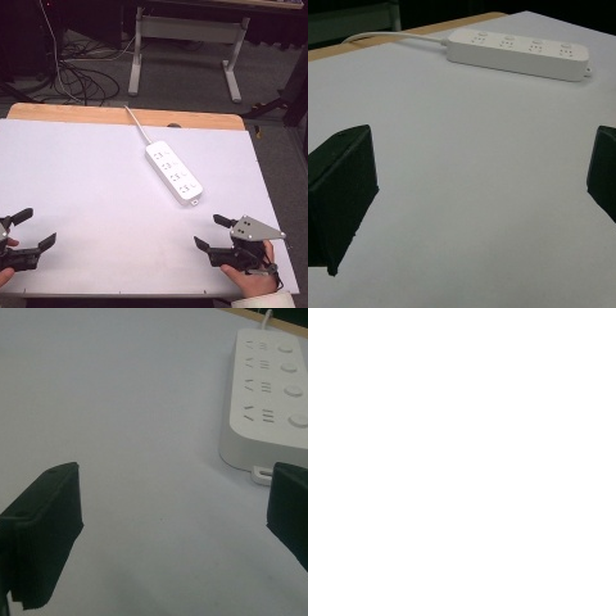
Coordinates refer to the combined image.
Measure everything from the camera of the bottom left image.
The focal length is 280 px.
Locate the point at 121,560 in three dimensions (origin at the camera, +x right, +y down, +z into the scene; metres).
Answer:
(-0.019, 0.056, 0.159)

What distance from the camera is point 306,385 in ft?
0.803

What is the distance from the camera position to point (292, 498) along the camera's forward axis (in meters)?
0.086

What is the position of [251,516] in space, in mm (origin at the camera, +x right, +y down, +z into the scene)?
(64, 36, 186)

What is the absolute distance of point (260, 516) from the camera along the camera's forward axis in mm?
186

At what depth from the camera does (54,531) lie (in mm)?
73

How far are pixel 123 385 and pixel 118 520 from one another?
0.161 m

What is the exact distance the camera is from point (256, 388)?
236mm

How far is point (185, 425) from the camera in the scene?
249mm

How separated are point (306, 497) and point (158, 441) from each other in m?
0.158

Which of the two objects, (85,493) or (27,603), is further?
(85,493)

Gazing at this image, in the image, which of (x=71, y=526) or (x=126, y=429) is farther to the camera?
(x=126, y=429)

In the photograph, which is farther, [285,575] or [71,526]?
[285,575]

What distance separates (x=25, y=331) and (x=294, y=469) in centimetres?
40.0

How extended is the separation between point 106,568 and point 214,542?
0.067 metres

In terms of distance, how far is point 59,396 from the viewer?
0.270m

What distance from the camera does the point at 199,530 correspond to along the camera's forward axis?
17.6 cm
